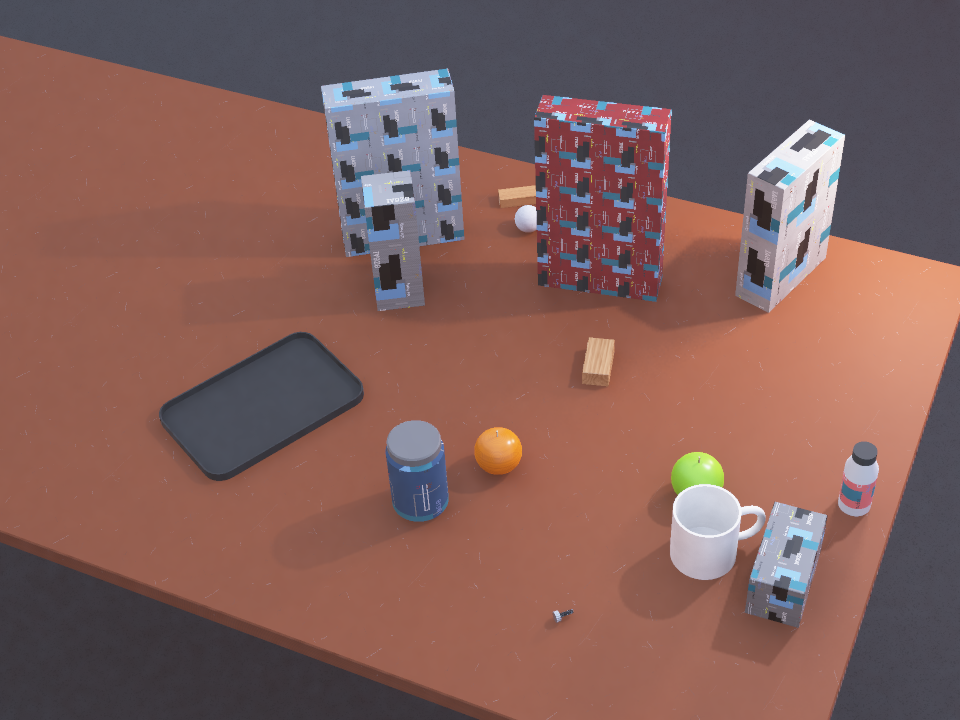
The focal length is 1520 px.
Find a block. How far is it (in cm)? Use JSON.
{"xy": [598, 361], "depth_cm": 214.7}
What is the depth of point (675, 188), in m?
3.77
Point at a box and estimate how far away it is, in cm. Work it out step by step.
Position in the image: (601, 196)
Edges: (536, 194), (665, 202)
Apparent span = √((665 − 536)² + (202 − 194)²) = 129 px
Actual span ≈ 18.5 cm
Distance from the camera = focal length × actual span / apparent span = 1520 × 18.5 / 129 = 218.0 cm
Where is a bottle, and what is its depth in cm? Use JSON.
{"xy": [859, 480], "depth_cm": 191.4}
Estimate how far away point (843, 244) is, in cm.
233.4
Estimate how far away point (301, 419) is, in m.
2.12
